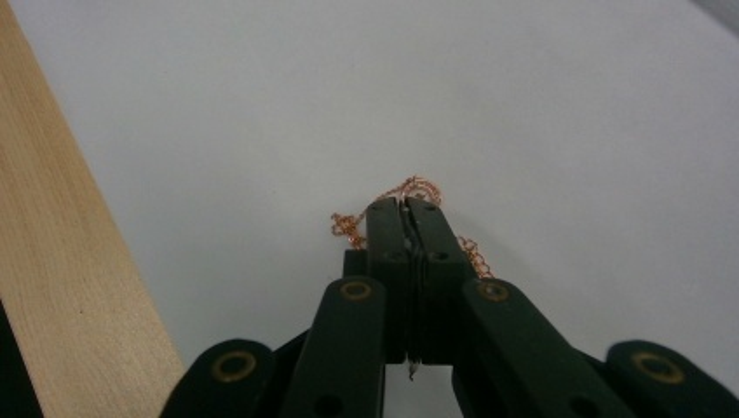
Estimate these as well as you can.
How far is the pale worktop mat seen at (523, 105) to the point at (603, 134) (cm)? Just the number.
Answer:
2.8
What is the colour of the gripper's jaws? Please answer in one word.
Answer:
Black
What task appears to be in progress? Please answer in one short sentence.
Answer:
The gripper appears to be picking up or putting down a thin chain.
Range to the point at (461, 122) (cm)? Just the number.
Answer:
12.8
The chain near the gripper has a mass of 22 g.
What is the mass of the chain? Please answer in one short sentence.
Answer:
The chain has a mass of 22 g.
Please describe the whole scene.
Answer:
A dark jointed gripper extends from the bottom of the view over a plain, pale surface. A thin, copper-coloured chain lies bunched around the tips of its closed jaws. A strip of light wood runs along the left side.
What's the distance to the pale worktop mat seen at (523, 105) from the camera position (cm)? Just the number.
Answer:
12.9
